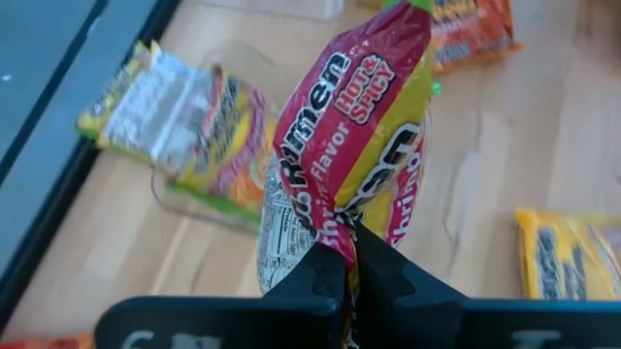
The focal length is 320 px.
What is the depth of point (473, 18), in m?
0.35
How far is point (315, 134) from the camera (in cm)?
8.9
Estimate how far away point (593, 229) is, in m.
0.29
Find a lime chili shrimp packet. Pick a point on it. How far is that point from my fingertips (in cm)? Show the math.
Where the fingertips would meet: pixel (342, 232), depth: about 11.0 cm
Lime chili shrimp packet: pixel (350, 126), depth: about 8.6 cm
Forward = object depth - fingertip depth = 8.6 - 11.0 = -2.4 cm
Right of the fingertips: about 0.0 cm
Down from the fingertips: about -3.3 cm
Total distance = sqrt(forward^2 + right^2 + down^2) = sqrt((-2.4)^2 + 0.0^2 + (-3.3)^2) = 4.1 cm
